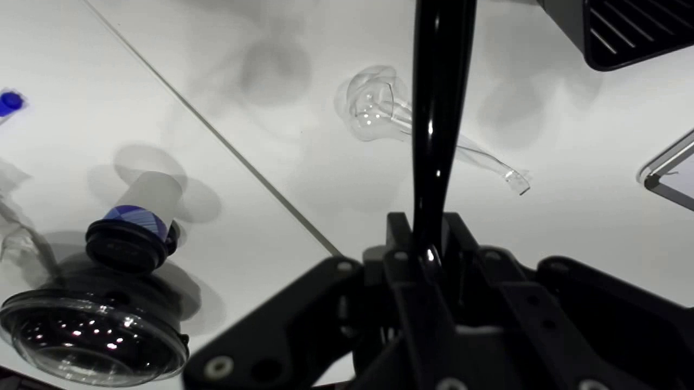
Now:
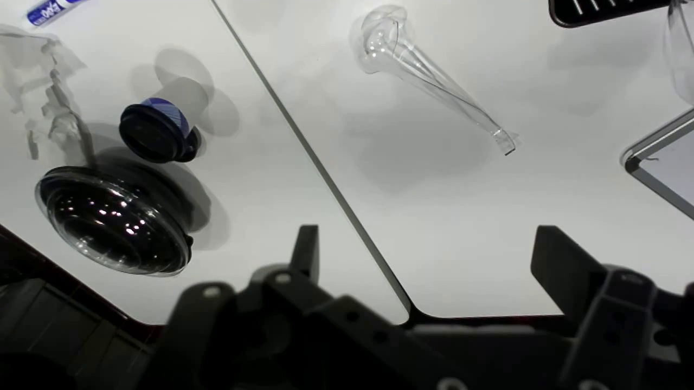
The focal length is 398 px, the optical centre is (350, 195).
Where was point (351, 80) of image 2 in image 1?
[342, 146]
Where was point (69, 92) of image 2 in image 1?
[15, 205]
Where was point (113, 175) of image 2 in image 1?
[82, 290]
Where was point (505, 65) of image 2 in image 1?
[509, 107]
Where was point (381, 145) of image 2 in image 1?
[383, 205]
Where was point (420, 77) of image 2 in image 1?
hidden
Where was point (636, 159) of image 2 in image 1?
[656, 176]
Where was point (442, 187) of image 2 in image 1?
hidden
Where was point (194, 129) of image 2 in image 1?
[172, 224]
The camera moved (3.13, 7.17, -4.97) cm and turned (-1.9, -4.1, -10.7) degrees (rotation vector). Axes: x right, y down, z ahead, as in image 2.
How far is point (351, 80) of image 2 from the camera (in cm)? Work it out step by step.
Same point in image 1: (342, 146)
Lens distortion: small
With the camera's turn undone = (342, 146) rotated by (1.9, 4.1, 10.7) degrees = (381, 135)
Shift in y = 135 - 80 = 55 px
Pixels from centre = 135 - 195 = -60 px
Depth = (focal length * move down - pixels from centre * move ahead) / shift = (398 * 7.17 - (-60) * (-4.97)) / 55 = (2853.66 - 298.2) / 55 = 2555.46 / 55 = 46.5 cm
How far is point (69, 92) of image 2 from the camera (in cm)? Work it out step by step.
Same point in image 1: (15, 205)
Lens distortion: small
With the camera's turn undone = (15, 205) rotated by (1.9, 4.1, 10.7) degrees = (65, 135)
Shift in y = 135 - 92 = 43 px
Pixels from centre = 135 - 195 = -60 px
Depth = (focal length * move down - pixels from centre * move ahead) / shift = (398 * 7.17 - (-60) * (-4.97)) / 43 = (2853.66 - 298.2) / 43 = 2555.46 / 43 = 59.4 cm
